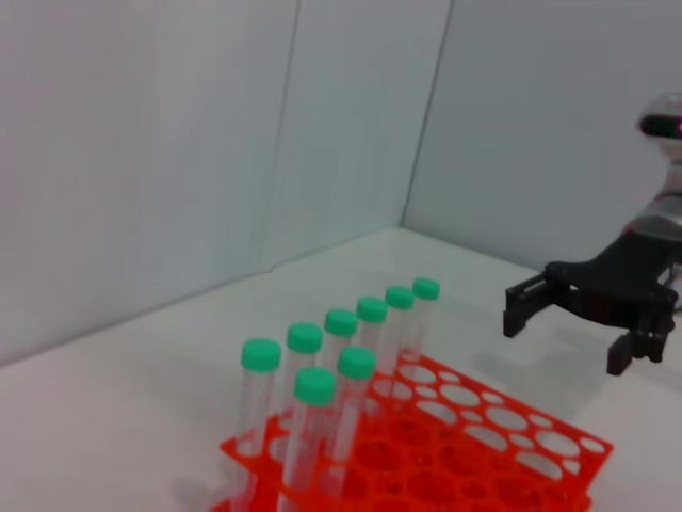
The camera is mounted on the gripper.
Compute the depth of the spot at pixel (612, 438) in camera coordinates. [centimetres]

55.9 cm.

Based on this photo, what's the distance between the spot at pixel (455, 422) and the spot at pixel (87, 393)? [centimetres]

26.9 cm.

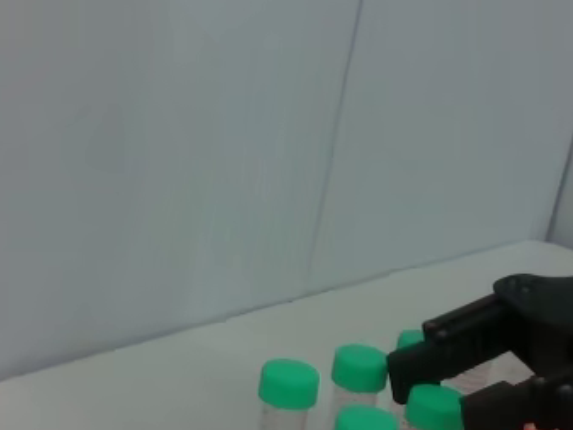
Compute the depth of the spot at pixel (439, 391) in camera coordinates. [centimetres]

36.7 cm.

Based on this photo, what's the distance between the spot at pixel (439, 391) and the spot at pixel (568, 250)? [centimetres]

69.0 cm.

